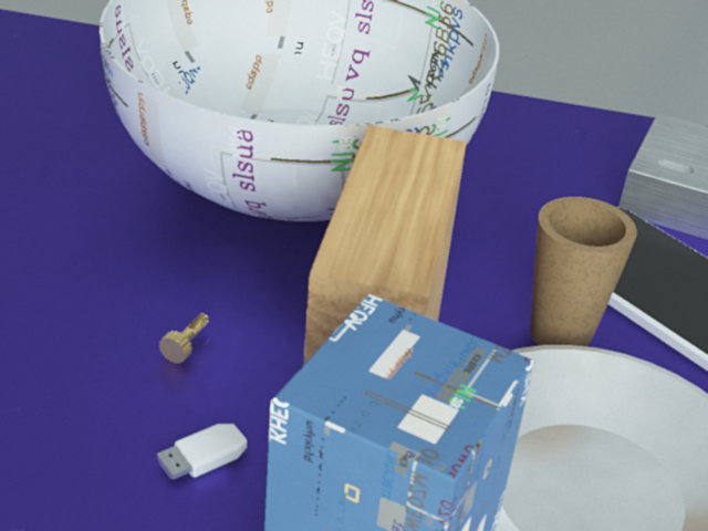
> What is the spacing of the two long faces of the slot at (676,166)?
1.0 cm
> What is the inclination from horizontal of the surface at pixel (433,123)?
89°
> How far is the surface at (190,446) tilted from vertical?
90°
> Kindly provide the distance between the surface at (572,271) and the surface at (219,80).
28.9 cm
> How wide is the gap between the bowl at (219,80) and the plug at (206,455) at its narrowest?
12.6 cm
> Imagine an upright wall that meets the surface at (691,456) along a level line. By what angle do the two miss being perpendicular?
33°
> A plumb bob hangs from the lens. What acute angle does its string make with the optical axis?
53°
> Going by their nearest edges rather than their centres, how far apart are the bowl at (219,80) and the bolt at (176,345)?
6.5 cm
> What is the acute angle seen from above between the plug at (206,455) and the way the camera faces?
51°
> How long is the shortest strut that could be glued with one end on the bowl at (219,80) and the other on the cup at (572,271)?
6.7 cm
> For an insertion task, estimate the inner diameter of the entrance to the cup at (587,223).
3.6 cm
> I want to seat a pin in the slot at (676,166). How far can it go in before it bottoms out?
0.3 cm
